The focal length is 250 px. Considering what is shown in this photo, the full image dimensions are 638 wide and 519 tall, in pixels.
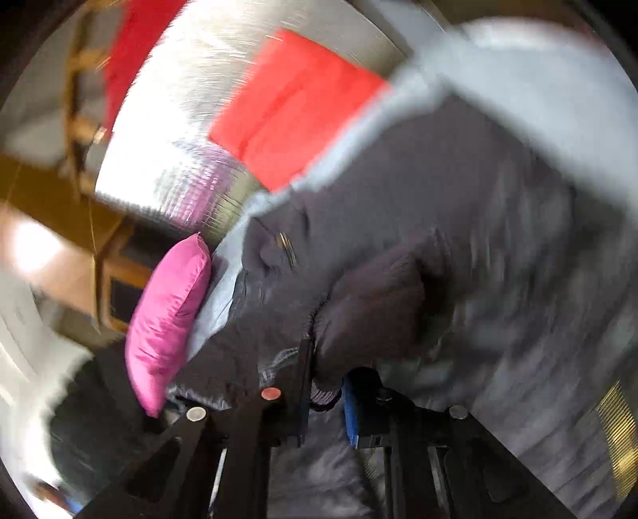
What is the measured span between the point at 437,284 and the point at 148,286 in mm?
544

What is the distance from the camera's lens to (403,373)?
14.9cm

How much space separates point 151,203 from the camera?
67.9cm

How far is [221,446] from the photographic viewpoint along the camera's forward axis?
0.060 metres

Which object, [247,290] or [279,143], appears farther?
[279,143]

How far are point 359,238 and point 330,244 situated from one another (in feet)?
0.129

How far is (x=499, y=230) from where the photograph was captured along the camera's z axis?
118 millimetres

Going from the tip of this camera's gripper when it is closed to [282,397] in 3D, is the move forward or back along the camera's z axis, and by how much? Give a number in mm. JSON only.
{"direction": "back", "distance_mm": 55}

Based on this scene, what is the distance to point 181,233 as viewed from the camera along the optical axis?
0.797m

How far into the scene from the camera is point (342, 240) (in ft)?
0.786

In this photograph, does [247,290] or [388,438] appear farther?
[247,290]

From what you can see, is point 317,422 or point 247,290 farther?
point 247,290

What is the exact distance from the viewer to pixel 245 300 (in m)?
0.364

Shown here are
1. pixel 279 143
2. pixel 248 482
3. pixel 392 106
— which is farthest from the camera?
pixel 279 143

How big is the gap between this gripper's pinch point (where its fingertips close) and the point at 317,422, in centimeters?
11.2

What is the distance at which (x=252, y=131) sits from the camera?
54.0cm

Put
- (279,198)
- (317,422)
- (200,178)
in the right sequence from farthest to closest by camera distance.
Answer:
(200,178), (279,198), (317,422)

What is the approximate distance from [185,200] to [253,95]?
0.428 m

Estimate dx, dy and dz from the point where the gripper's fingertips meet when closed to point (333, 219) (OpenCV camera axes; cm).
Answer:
(0.8, -9.9, 13.5)

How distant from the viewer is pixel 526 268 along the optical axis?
103mm

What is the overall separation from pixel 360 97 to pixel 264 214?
0.338 metres

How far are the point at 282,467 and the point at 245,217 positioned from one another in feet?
1.370

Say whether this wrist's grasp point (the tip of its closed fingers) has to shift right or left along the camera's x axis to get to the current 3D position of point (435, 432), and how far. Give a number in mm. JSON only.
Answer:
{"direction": "right", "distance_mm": 33}

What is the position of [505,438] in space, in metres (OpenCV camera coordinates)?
(0.097, 0.086, 0.083)

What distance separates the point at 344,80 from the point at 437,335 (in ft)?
1.837

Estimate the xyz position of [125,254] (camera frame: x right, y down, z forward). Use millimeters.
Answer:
(-684, -77, 640)

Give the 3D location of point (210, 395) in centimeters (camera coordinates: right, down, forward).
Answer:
(-7.6, 7.8, 13.7)
